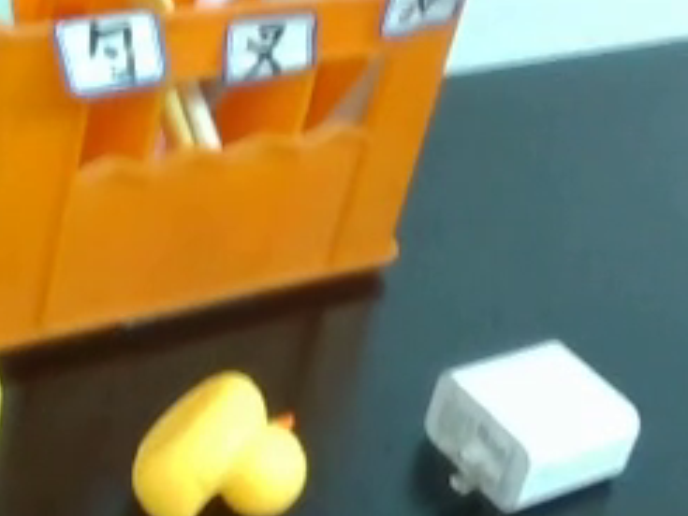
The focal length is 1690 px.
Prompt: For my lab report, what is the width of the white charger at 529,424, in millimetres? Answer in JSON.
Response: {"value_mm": 64}

